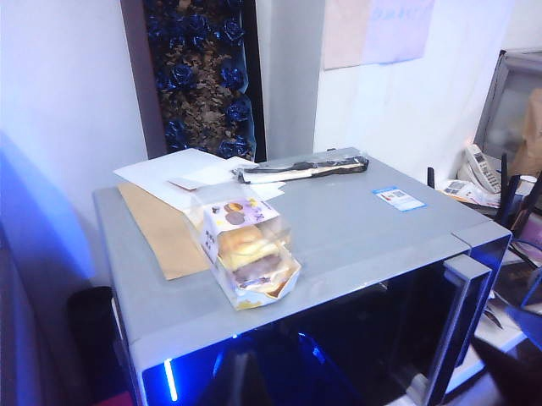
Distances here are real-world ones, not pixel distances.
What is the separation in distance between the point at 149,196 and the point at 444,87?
0.80m

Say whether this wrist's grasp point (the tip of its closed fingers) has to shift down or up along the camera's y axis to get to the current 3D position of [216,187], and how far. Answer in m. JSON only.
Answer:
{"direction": "up", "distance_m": 0.061}

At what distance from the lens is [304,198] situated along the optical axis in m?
0.52

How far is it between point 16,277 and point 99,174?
25.6cm

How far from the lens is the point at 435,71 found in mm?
930

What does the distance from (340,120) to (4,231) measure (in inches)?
28.34

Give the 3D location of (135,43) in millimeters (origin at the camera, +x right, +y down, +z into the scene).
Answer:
(-243, -272, 654)

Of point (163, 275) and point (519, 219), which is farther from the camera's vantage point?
point (519, 219)

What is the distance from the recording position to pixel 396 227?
46.8 cm

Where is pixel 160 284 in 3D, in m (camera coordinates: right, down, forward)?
(-0.111, 0.076, 0.362)

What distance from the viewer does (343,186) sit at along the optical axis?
560 millimetres

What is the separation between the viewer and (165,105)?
69.5 centimetres

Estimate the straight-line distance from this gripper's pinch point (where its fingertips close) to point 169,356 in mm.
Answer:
227

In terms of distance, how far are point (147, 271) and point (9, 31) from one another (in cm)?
53.8

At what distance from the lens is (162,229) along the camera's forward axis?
441 millimetres

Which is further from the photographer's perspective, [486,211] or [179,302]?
[486,211]

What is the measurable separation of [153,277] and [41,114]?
1.702 ft

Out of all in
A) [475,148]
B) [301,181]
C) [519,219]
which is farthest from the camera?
[475,148]

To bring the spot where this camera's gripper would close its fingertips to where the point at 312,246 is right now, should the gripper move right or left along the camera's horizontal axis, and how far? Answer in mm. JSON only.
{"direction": "right", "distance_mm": 48}

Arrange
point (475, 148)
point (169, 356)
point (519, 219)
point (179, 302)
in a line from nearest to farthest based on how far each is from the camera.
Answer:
point (169, 356) < point (179, 302) < point (519, 219) < point (475, 148)

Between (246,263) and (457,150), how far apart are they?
990 mm

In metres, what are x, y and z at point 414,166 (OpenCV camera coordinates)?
(0.371, -0.103, 1.051)

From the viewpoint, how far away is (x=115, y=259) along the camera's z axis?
39.2cm

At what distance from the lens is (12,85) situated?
0.67 metres

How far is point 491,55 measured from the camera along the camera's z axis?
1018mm

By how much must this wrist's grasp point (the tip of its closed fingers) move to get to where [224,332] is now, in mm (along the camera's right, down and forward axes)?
(-35, 68, 221)

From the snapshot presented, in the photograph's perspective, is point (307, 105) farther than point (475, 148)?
No
